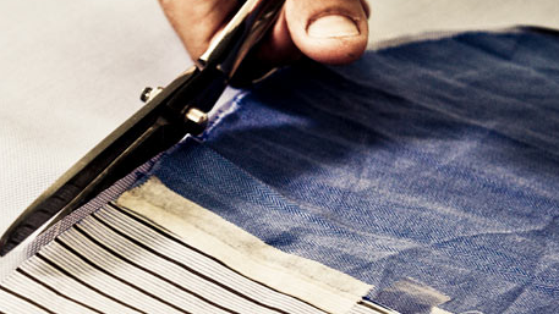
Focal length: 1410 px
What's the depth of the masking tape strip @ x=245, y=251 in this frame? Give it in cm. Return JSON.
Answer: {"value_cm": 49.3}
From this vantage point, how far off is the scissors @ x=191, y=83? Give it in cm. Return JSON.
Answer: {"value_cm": 52.3}
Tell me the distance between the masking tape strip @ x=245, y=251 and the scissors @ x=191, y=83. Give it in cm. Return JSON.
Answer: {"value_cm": 7.2}
